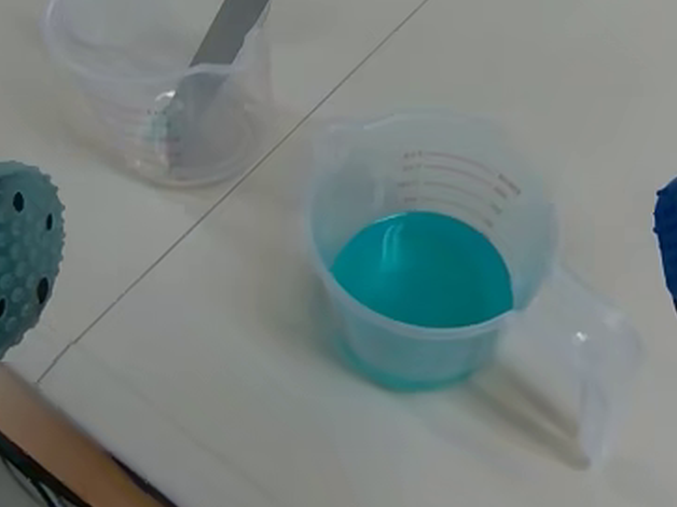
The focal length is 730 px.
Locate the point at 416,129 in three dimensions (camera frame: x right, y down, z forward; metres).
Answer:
(0.034, -0.053, 0.310)

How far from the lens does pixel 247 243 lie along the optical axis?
35.9 cm

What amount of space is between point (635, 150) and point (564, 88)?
54mm

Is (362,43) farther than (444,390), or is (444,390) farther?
(362,43)

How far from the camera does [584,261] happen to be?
13.82 inches

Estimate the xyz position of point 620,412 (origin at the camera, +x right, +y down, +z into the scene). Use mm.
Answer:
(126, 72, 321)

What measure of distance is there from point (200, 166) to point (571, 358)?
0.665ft

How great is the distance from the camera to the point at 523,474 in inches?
12.21

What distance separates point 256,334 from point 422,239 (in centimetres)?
8.6

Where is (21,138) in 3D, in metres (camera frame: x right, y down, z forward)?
(-0.161, -0.059, 0.387)

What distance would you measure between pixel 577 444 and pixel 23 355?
24.0 centimetres

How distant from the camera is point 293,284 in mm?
349

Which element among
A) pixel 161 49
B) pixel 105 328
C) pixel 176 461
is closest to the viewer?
pixel 176 461

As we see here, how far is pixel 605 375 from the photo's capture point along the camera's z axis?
1.034 feet

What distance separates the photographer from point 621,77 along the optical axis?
0.409 meters

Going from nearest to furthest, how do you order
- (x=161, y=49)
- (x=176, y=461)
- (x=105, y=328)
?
(x=176, y=461)
(x=105, y=328)
(x=161, y=49)

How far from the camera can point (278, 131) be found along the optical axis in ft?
1.275

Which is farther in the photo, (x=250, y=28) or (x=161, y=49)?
(x=161, y=49)

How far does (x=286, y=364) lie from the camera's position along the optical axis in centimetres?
33.2

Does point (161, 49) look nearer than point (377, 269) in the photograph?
No

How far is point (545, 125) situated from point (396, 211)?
123mm

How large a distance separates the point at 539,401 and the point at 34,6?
14.07 inches

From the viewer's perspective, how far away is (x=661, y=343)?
336mm
